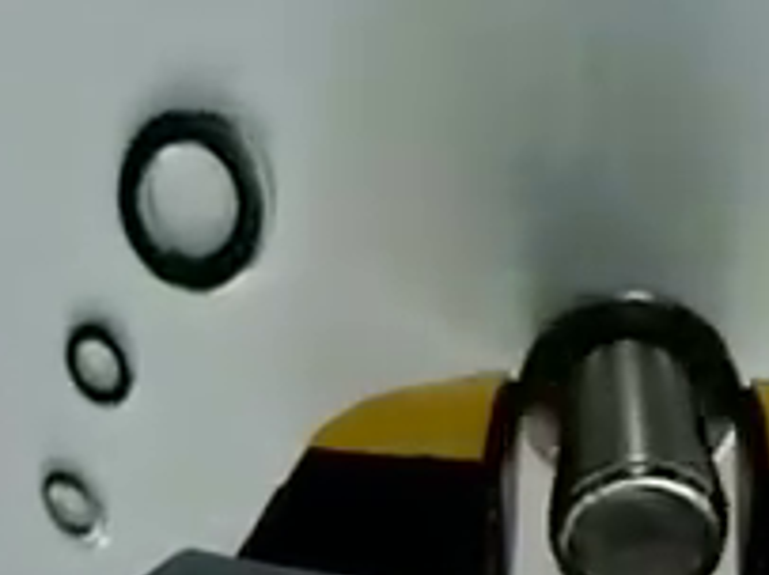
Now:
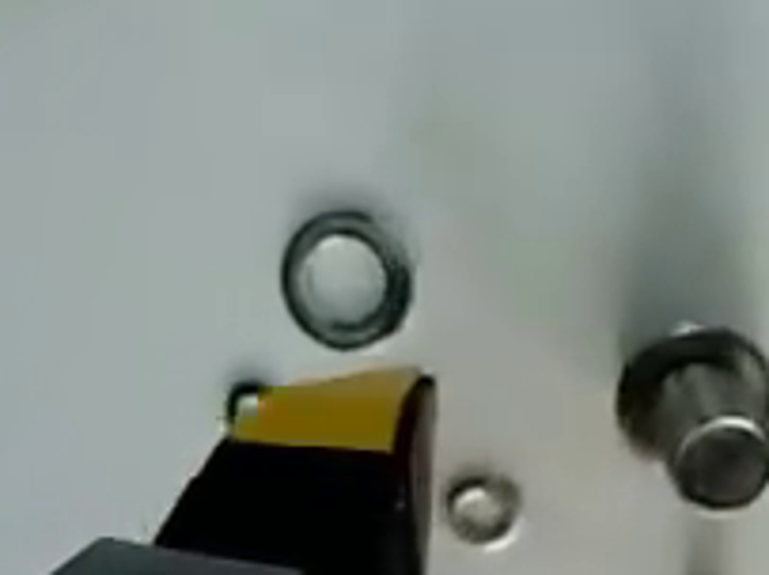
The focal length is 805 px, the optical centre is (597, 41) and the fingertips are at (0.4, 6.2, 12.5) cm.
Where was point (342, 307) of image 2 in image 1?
[189, 236]
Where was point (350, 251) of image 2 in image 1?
[199, 165]
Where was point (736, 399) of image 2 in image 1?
[669, 421]
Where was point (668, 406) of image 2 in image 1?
[588, 398]
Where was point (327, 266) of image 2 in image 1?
[172, 184]
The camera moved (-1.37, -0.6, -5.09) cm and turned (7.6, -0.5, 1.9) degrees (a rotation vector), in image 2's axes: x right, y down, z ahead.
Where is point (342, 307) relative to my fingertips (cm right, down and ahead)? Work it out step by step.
In image 1: (189, 236)
Lens distortion: too large to triangulate
Depth ≈ 18.9 cm
Right of the camera ≈ -6.5 cm
Down from the camera ≈ 6.8 cm
Offset = (right, down, depth) − fingertips = (-6.5, 6.8, 18.9) − (0.4, 6.2, 12.5) = (-6.9, 0.6, 6.4) cm
Between the fingers? no
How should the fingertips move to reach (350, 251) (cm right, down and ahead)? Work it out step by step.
In image 1: (199, 165)
Lens distortion: too large to triangulate
Depth ≈ 19.2 cm
Right of the camera ≈ -6.3 cm
Down from the camera ≈ 5.3 cm
Offset = (right, down, depth) − fingertips = (-6.3, 5.3, 19.2) − (0.4, 6.2, 12.5) = (-6.7, -0.9, 6.7) cm
Between the fingers? no
